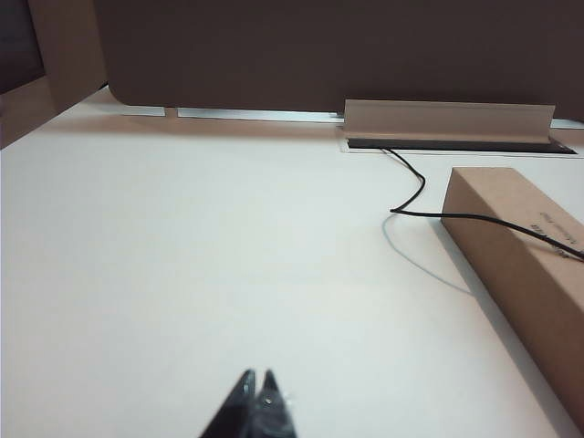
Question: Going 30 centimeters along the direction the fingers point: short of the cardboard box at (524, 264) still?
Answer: No.

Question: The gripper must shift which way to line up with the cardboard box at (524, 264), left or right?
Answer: right

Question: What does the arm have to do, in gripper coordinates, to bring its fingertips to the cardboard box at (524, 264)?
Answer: Right 17.4 centimeters; down 10.0 centimeters; forward 19.2 centimeters.

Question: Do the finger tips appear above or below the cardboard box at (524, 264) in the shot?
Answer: Below.

